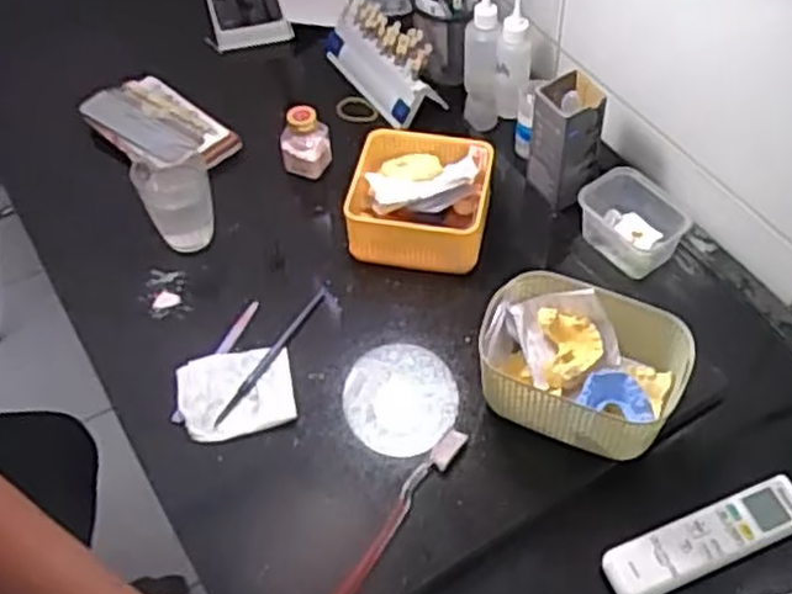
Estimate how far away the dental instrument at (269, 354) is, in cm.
80.1
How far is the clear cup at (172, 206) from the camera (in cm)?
86.4
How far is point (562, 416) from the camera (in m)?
0.707
